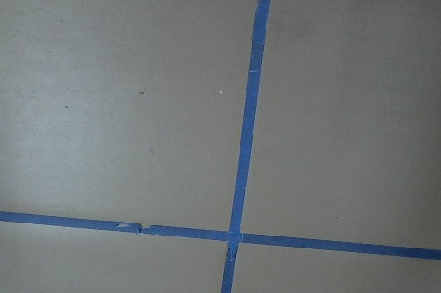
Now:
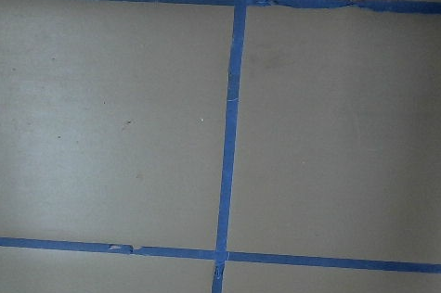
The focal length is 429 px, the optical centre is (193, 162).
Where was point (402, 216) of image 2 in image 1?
[427, 201]
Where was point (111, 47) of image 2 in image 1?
[126, 9]
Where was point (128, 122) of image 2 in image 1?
[141, 92]
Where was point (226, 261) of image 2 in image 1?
[240, 243]
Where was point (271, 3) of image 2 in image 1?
out of view
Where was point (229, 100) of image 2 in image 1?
[251, 71]
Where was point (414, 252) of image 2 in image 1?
[437, 239]
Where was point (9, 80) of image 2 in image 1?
[14, 42]
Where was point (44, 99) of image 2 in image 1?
[51, 65]
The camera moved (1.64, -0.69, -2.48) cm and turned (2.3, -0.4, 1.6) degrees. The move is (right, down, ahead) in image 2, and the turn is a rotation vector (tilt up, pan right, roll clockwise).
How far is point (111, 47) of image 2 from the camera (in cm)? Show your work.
Match in image 1: (126, 9)
Lens distortion: small
With the camera's turn undone = (126, 9) rotated by (-2.3, 0.4, -1.6) degrees = (126, 30)
Parallax in y = 30 - 47 = -17 px
Pixels from centre = 30 - 162 = -132 px
Depth = (focal length * move down - pixels from centre * move ahead) / parallax = (429 * (-0.69) - (-132) * (-2.48)) / (-17) = (-296.01 - 327.36) / (-17) = -623.37 / (-17) = 36.7 cm
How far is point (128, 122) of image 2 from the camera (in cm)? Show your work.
Match in image 1: (141, 92)
Lens distortion: small
With the camera's turn undone = (141, 92) rotated by (-2.3, 0.4, -1.6) degrees = (143, 111)
Parallax in x = 143 - 128 = 15 px
Pixels from centre = 143 - 193 = -50 px
Depth = (focal length * move right - pixels from centre * move ahead) / parallax = (429 * 1.64 - (-50) * (-2.48)) / 15 = (703.56 - 124) / 15 = 579.56 / 15 = 38.6 cm
